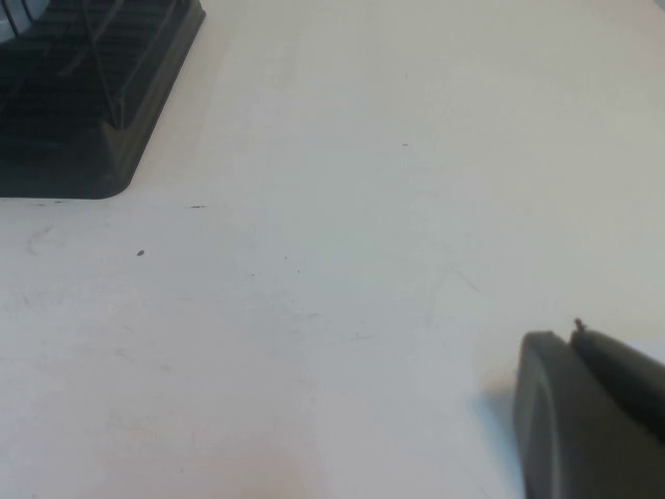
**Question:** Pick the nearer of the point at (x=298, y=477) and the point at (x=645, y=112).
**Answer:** point at (x=298, y=477)

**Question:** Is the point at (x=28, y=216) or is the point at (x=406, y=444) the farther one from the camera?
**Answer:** point at (x=28, y=216)

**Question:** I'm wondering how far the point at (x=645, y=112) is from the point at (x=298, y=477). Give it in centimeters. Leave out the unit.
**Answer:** 34.8

